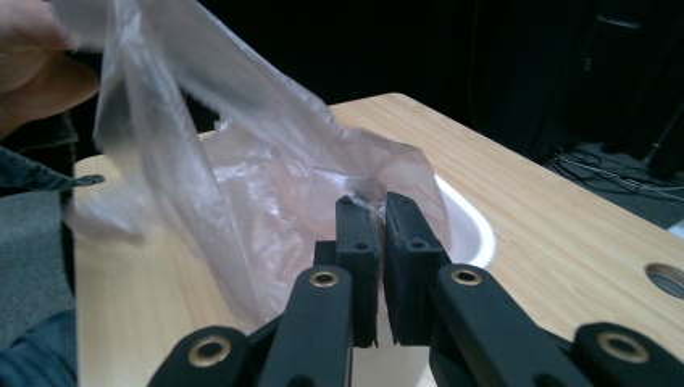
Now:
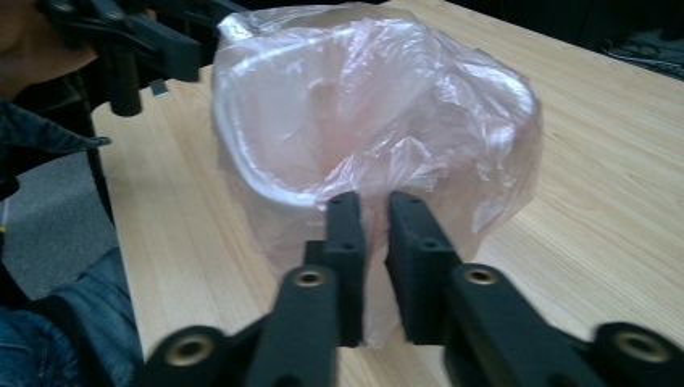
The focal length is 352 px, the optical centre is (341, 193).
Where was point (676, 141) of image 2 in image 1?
[613, 260]
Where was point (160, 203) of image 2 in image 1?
[128, 272]
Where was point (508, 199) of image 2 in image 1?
hidden
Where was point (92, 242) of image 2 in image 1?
[30, 290]
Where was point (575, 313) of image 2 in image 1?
out of view
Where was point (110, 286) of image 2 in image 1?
[52, 356]
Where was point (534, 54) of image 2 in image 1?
[496, 163]
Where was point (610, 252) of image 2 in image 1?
hidden
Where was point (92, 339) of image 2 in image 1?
out of view
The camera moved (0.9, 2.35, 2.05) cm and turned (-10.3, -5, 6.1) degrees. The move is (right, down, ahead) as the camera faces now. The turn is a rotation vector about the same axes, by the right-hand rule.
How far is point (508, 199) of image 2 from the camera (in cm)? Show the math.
Match in image 1: hidden, so can't triangulate
Depth by eye ≈ 16.0 cm
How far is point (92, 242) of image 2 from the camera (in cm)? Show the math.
Match in image 1: (30, 290)
Lens distortion: small
With the camera's turn undone = (30, 290) rotated by (10.3, 5, -6.1) degrees = (98, 248)
Disparity in x = 98 - 92 = 6 px, too small to triangulate
Depth by eye ≈ 119.7 cm
